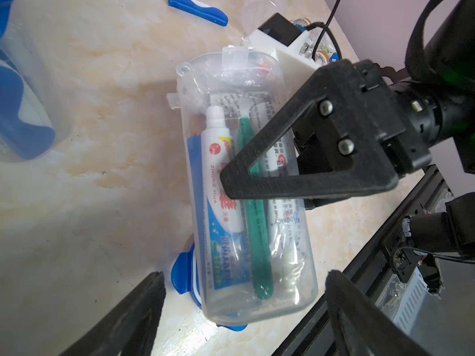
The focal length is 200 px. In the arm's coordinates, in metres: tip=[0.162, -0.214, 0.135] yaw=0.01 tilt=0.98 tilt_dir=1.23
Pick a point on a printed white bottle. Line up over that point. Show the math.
Printed white bottle: pixel (282, 216)
Going straight down, the gripper lands at: (239, 282)
Error right in the image ≈ 0.017 m
Error up in the image ≈ 0.029 m
Image right, in the arm's axes = (cos(yaw), sin(yaw)) = (cos(0.01), sin(0.01)) = (1.000, 0.010)
Image up, in the arm's axes = (-sin(yaw), cos(yaw)) = (-0.010, 1.000)
Move = error right * image right + error up * image up = 0.017 * (1.000, 0.010) + 0.029 * (-0.010, 1.000) = (0.017, 0.029) m
Target = tip + move = (0.162, -0.214) + (0.017, 0.029) = (0.179, -0.185) m
Length of the move = sqrt(0.017^2 + 0.029^2) = 0.034 m
Lined up before moving (within 0.02 m)? 0.034 >= 0.02, so no
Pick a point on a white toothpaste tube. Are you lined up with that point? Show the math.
White toothpaste tube: pixel (219, 192)
Going straight down, the gripper lands at: (239, 282)
Error right in the image ≈ -0.015 m
Error up in the image ≈ 0.040 m
Image right, in the arm's axes = (cos(yaw), sin(yaw)) = (cos(0.01), sin(0.01)) = (1.000, 0.010)
Image up, in the arm's axes = (-sin(yaw), cos(yaw)) = (-0.010, 1.000)
Move = error right * image right + error up * image up = -0.015 * (1.000, 0.010) + 0.040 * (-0.010, 1.000) = (-0.015, 0.040) m
Target = tip + move = (0.162, -0.214) + (-0.015, 0.040) = (0.147, -0.174) m
Length of the move = sqrt((-0.015)^2 + 0.040^2) = 0.043 m
Lined up (within 0.02 m)? 0.043 >= 0.02, so no
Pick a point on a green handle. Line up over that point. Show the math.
Green handle: pixel (259, 246)
Going straight down, the gripper lands at: (239, 282)
Error right in the image ≈ 0.008 m
Error up in the image ≈ 0.015 m
Image right, in the arm's axes = (cos(yaw), sin(yaw)) = (cos(0.01), sin(0.01)) = (1.000, 0.010)
Image up, in the arm's axes = (-sin(yaw), cos(yaw)) = (-0.010, 1.000)
Move = error right * image right + error up * image up = 0.008 * (1.000, 0.010) + 0.015 * (-0.010, 1.000) = (0.008, 0.015) m
Target = tip + move = (0.162, -0.214) + (0.008, 0.015) = (0.170, -0.199) m
Length of the move = sqrt(0.008^2 + 0.015^2) = 0.017 m
Lined up before moving (within 0.02 m)? 0.017 < 0.02, so yes
